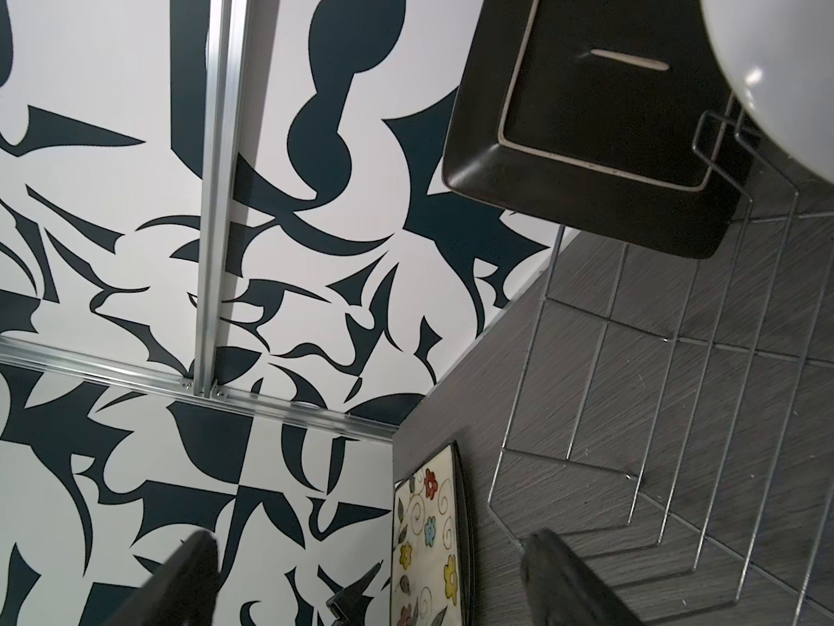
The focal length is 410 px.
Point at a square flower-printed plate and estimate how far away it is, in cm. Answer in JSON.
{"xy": [425, 553], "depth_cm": 58.0}
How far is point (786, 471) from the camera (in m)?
0.246
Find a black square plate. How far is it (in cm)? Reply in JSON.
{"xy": [594, 100], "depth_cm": 27.8}
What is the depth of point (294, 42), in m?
0.389
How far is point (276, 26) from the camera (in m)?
0.379
